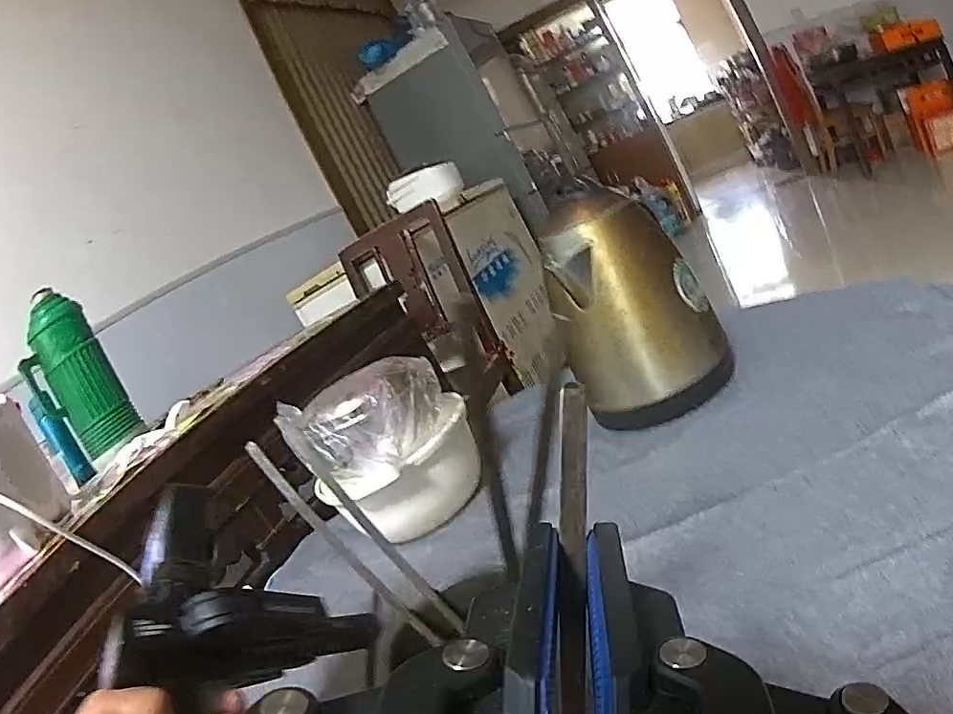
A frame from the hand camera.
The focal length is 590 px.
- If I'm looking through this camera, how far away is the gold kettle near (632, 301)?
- 52.8 cm.
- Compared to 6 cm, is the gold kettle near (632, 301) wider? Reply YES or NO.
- YES.
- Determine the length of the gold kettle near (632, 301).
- 23.9 cm.
